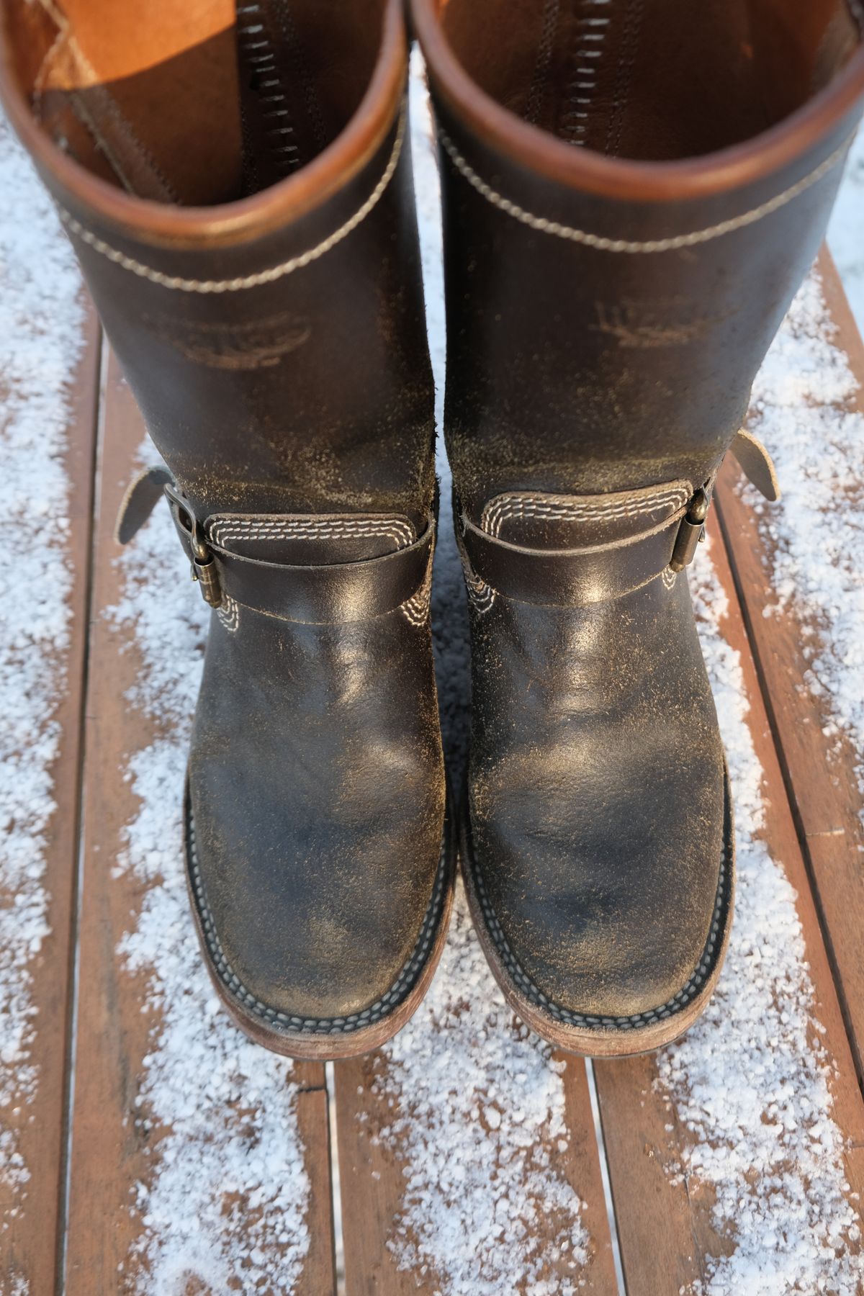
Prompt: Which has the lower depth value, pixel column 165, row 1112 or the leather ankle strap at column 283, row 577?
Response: leather ankle strap at column 283, row 577

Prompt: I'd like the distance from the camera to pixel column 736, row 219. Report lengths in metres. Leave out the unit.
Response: 0.315

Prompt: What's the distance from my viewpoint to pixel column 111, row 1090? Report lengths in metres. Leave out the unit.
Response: 0.499

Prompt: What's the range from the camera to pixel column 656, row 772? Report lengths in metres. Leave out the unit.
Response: 0.480

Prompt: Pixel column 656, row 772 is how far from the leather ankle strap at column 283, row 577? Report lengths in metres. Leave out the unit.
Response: 0.179

